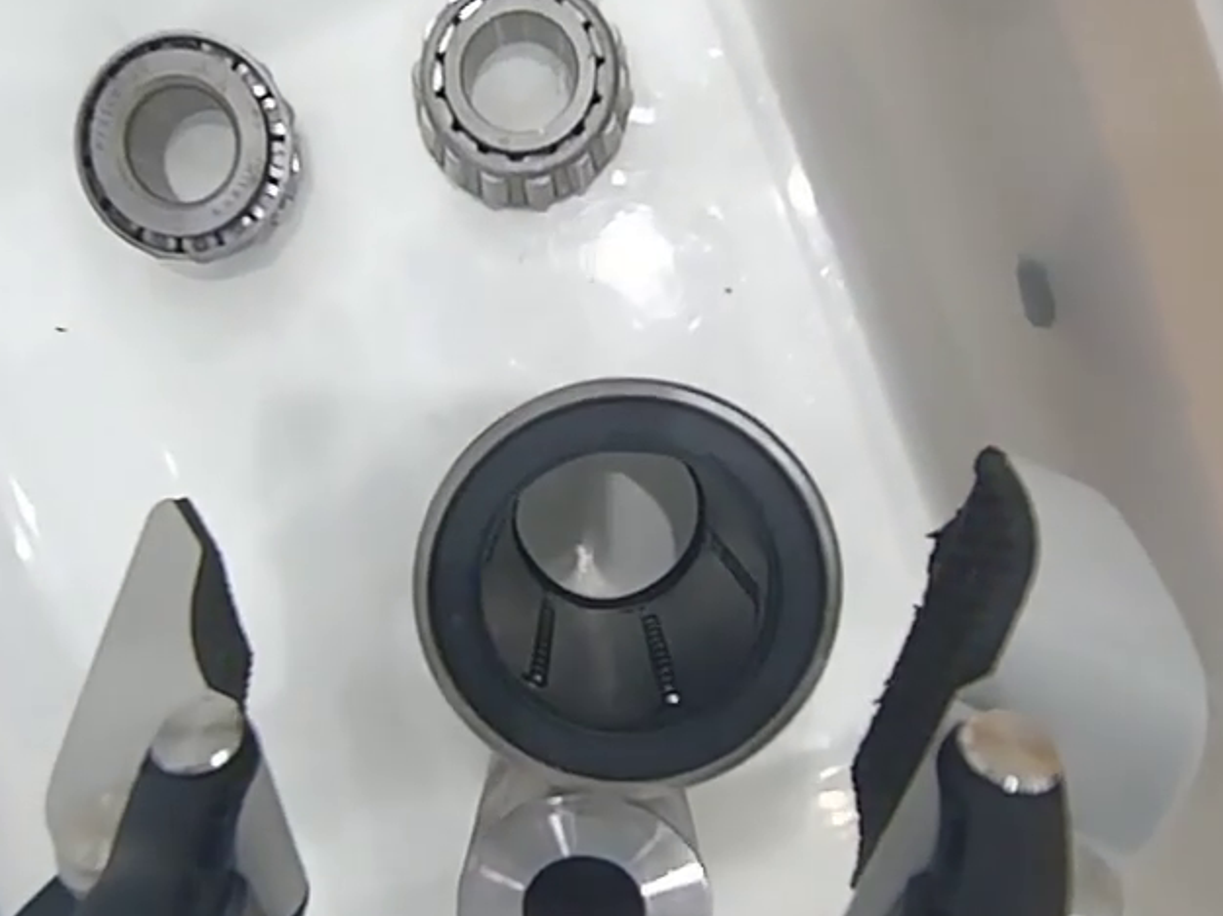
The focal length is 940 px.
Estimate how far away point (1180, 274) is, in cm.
9.3
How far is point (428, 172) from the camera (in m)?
0.172
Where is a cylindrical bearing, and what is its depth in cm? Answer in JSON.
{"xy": [520, 147], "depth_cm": 15.6}
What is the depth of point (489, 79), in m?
0.162
